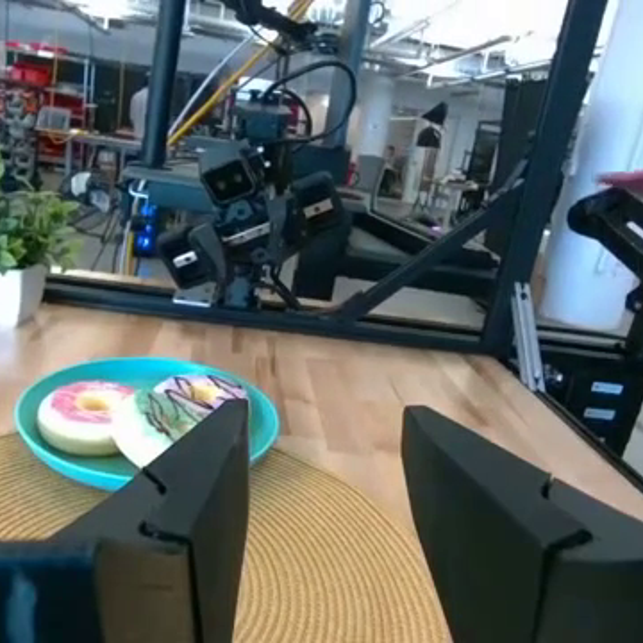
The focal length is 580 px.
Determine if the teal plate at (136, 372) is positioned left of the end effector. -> yes
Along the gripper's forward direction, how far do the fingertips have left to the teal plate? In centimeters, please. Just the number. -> 33.2
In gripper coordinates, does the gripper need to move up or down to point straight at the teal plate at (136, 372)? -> down
